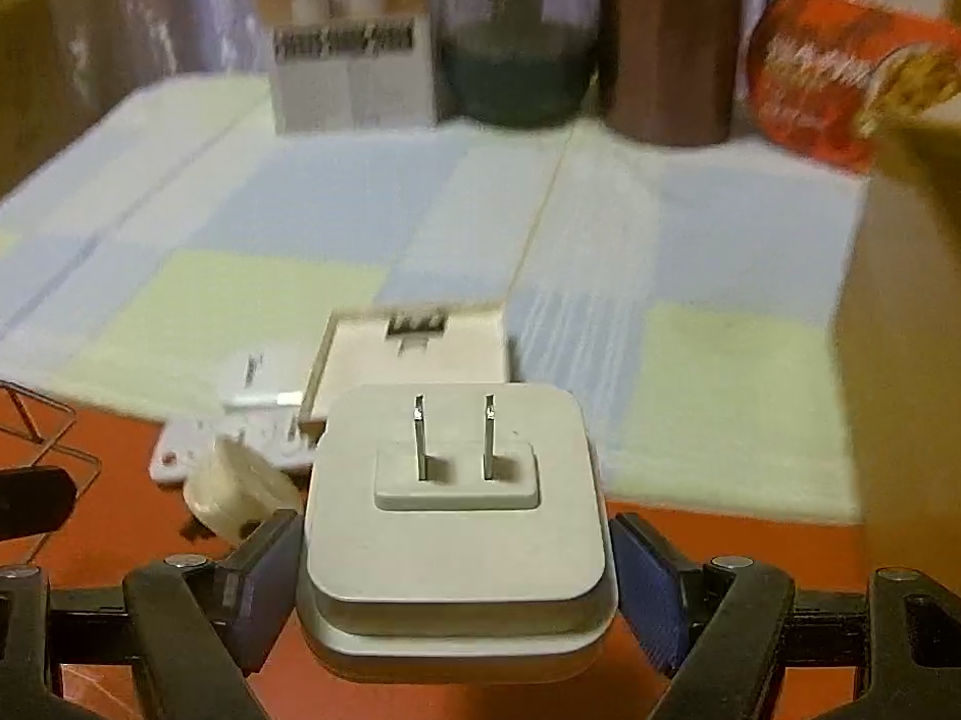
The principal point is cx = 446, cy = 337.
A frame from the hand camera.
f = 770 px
Question: How many centimetres is the white plug adapter from the camera along each axis? The axes are x right, y down, z forward; give signed x, y, z.
Answer: (0.0, 2.8, 12.5)

